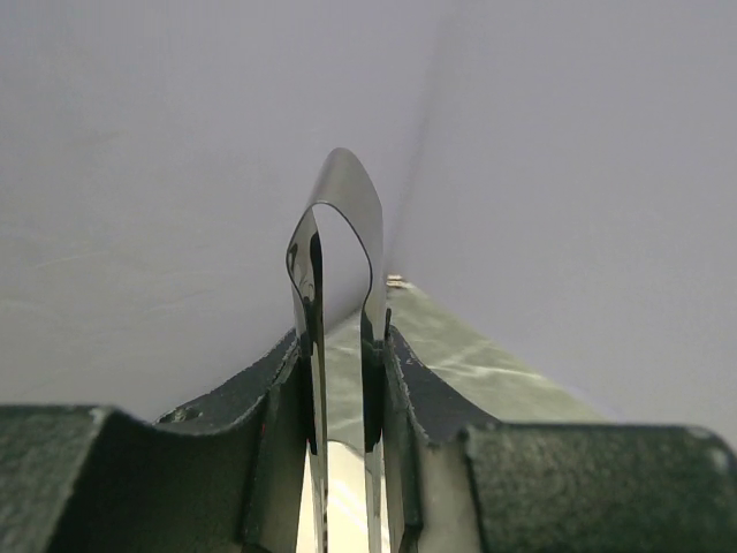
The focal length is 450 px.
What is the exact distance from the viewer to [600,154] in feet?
1.190

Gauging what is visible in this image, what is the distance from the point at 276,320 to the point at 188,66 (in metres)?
0.248

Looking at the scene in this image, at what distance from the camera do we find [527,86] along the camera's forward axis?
379 mm

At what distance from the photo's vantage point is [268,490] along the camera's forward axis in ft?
0.257

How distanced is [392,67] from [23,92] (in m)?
0.269

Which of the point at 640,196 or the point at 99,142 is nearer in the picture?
the point at 99,142

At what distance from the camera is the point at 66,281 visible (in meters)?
0.256

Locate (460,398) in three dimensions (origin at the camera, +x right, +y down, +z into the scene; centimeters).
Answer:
(1.8, 2.3, 8.7)

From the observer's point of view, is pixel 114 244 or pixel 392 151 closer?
pixel 114 244

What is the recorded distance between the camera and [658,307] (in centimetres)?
38.1

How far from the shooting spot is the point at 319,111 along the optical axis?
1.119 feet

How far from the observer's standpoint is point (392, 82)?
0.390 m

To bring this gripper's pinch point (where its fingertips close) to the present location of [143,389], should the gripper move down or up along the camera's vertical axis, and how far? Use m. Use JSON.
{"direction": "down", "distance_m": 0.068}

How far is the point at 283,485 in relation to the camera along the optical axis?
92 millimetres

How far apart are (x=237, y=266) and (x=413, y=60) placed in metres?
0.238

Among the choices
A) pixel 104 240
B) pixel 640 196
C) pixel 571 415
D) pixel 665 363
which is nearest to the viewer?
pixel 104 240

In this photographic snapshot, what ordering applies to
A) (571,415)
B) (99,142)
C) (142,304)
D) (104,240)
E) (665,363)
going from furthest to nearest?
1. (571,415)
2. (665,363)
3. (142,304)
4. (104,240)
5. (99,142)

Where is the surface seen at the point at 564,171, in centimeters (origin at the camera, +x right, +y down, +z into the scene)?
(17.1, -9.4, 38.8)

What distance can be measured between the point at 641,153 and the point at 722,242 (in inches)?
3.45

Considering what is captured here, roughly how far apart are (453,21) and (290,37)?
0.182 meters

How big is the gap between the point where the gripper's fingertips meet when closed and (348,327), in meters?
0.350

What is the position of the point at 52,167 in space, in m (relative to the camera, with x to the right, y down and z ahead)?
(-0.156, -0.055, 0.220)

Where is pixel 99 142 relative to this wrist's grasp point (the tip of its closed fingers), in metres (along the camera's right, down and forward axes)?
(-0.133, -0.089, 0.082)

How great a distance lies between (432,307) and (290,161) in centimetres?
26.7

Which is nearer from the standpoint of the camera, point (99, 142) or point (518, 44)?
point (99, 142)

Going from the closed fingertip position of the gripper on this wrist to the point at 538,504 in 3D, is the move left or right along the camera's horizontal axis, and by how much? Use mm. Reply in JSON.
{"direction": "right", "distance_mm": 18}

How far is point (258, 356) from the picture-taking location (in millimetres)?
443
